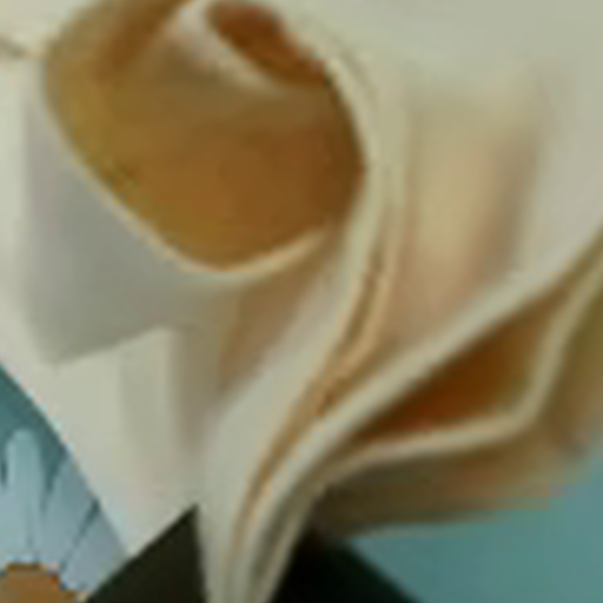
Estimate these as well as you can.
Checking: how far is the spot at pixel (56, 467) from my camera right now? [inches] Answer in JSON. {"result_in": 17}
Checking: how far is the spot at pixel (23, 493) from my camera right now? [inches] Answer in JSON. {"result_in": 18}
Checking: how far is the spot at pixel (182, 573) from my camera right now? [inches] Answer in JSON. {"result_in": 7}
Checking: how far is the spot at pixel (36, 506) from my camera right now? [inches] Answer in JSON. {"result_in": 18}
What distance is there between the spot at pixel (182, 573) and the spot at pixel (36, 506)? [inches] Answer in JSON. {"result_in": 11}
